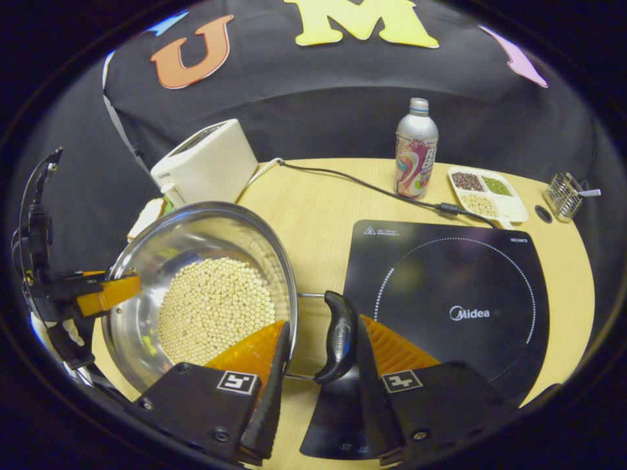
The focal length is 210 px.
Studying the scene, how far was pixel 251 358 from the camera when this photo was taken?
0.293 feet

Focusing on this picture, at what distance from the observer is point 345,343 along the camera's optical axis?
0.117 meters

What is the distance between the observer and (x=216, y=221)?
0.217m

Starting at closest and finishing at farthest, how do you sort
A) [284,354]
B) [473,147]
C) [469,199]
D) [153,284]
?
[284,354], [153,284], [469,199], [473,147]

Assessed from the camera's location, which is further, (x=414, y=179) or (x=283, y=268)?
(x=414, y=179)

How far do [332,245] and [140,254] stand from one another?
11.00 inches

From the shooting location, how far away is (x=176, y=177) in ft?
0.964

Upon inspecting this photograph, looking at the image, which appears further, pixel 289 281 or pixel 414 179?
pixel 414 179

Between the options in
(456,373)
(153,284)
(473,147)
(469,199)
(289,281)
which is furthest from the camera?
(473,147)

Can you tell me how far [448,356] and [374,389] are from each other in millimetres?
134

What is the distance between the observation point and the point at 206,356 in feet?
0.542

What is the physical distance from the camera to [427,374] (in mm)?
60

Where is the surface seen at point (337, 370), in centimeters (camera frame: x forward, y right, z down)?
(10.4, 1.5, 9.4)

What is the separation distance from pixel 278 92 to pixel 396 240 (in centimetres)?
49.9

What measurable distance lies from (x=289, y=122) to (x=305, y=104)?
0.077 metres

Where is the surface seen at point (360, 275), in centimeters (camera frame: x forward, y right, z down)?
(22.6, 5.2, 5.0)

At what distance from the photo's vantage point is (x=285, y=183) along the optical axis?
449 millimetres

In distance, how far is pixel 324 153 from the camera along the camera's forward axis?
21.98 inches

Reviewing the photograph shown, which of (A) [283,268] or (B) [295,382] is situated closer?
(A) [283,268]

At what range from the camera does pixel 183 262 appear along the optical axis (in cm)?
24.5

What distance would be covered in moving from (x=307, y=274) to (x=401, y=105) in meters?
0.486

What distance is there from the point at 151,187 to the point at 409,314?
64.5 centimetres

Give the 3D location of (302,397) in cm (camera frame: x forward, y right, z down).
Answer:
(16.4, -1.4, 20.1)
